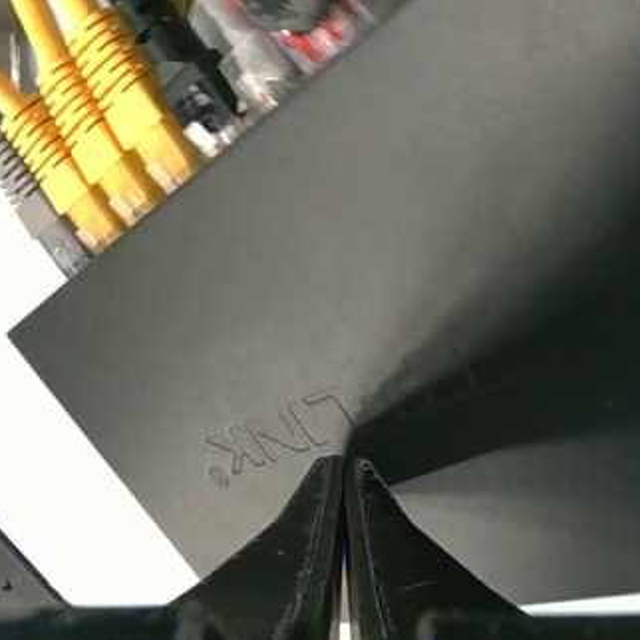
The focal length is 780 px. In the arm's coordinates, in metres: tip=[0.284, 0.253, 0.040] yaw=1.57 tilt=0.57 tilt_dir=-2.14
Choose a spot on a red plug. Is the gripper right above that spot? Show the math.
Red plug: pixel (305, 42)
Spot straight below the gripper: (354, 460)
Gap right in the picture ≈ -0.011 m
Gap up in the picture ≈ 0.074 m
Picture right, in the arm's axes = (cos(yaw), sin(yaw)) = (cos(1.57), sin(1.57)) = (0.001, 1.000)
Picture up, in the arm's axes = (-sin(yaw), cos(yaw)) = (-1.000, 0.001)
Move = gap right × picture right + gap up × picture up = -0.011 × (0.001, 1.000) + 0.074 × (-1.000, 0.001) = (-0.074, -0.011) m
Target = tip + move = (0.284, 0.253) + (-0.074, -0.011) = (0.210, 0.242) m
Length of the move = √((-0.074)² + (-0.011)²) = 0.075 m
Lined up (within 0.02 m)? 0.075 ≥ 0.02, so no
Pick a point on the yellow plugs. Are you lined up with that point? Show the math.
Yellow plugs: pixel (94, 122)
Spot straight below the gripper: (354, 460)
Gap right in the picture ≈ -0.059 m
Gap up in the picture ≈ 0.056 m
Picture right, in the arm's axes = (cos(yaw), sin(yaw)) = (cos(1.57), sin(1.57)) = (0.001, 1.000)
Picture up, in the arm's axes = (-sin(yaw), cos(yaw)) = (-1.000, 0.001)
Move = gap right × picture right + gap up × picture up = -0.059 × (0.001, 1.000) + 0.056 × (-1.000, 0.001) = (-0.056, -0.059) m
Target = tip + move = (0.284, 0.253) + (-0.056, -0.059) = (0.228, 0.194) m
Length of the move = √((-0.056)² + (-0.059)²) = 0.081 m
Lined up (within 0.02 m)? 0.081 ≥ 0.02, so no
